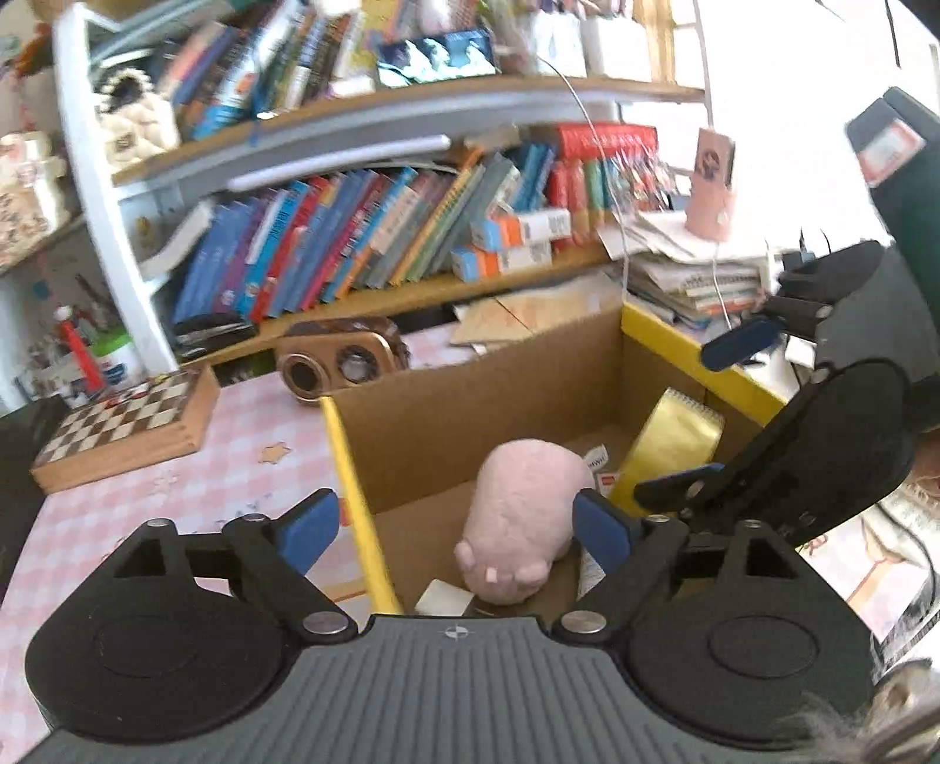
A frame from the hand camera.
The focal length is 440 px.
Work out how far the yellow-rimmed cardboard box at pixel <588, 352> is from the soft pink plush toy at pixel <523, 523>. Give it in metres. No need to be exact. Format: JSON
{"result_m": 0.15}
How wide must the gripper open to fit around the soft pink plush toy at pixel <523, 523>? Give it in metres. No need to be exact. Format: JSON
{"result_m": 0.06}
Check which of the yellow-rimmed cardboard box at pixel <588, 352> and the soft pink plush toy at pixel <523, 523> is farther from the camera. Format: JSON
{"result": "yellow-rimmed cardboard box"}
